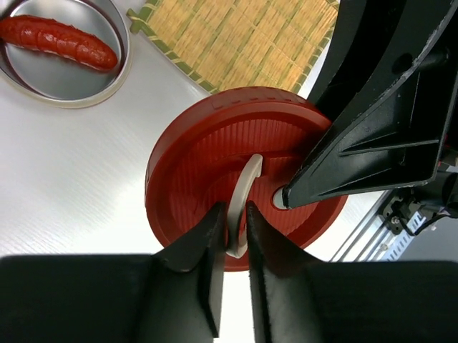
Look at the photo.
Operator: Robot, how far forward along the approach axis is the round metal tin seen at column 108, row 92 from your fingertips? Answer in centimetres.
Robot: 13.9
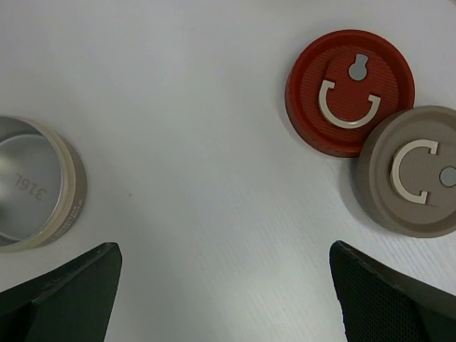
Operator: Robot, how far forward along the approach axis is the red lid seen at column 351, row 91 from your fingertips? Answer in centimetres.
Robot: 21.1
